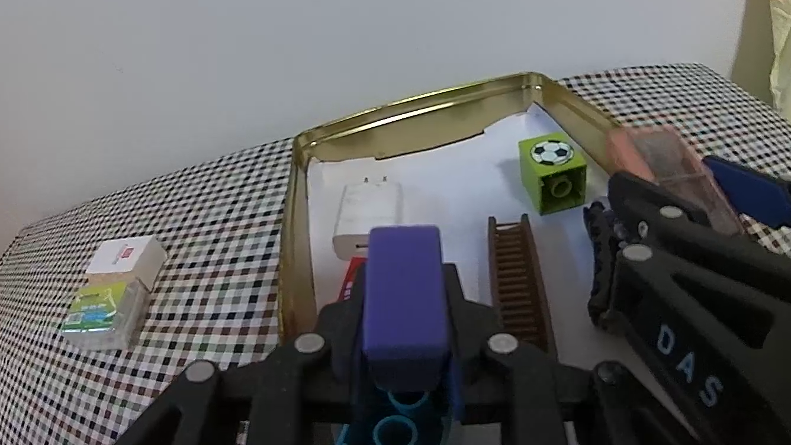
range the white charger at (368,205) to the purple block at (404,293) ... 5.2 in
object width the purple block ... 0.8 in
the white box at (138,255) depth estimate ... 8.5 in
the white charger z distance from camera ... 8.3 in
